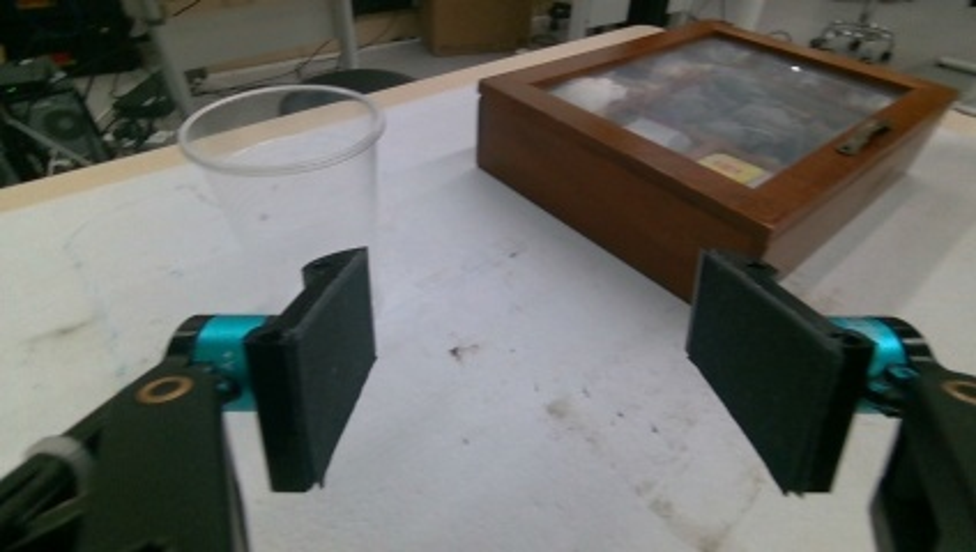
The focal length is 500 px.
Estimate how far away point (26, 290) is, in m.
0.243
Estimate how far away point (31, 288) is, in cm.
24.4
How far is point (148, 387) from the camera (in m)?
0.068
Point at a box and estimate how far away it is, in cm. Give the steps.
Position in the image: (466, 26)
Endpoints: (422, 27), (530, 27)
Size in pixels = 530 - 422 = 108 px
Physical size ~ 54.5 cm
Depth = focal length * physical size / size in pixels = 500 * 54.5 / 108 = 252.3 cm
